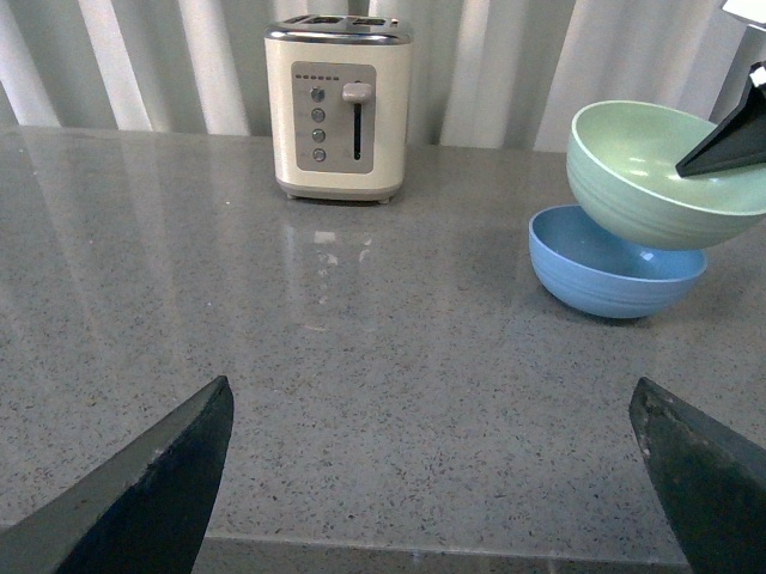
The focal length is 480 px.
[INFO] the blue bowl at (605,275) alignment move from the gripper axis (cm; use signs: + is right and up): (+14.8, -8.7)
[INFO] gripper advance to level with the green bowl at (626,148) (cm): 31.1
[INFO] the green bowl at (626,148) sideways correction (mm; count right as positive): +188
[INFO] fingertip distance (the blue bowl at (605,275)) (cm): 27.7
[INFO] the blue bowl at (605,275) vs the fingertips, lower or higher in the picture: higher
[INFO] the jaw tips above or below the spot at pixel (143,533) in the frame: above
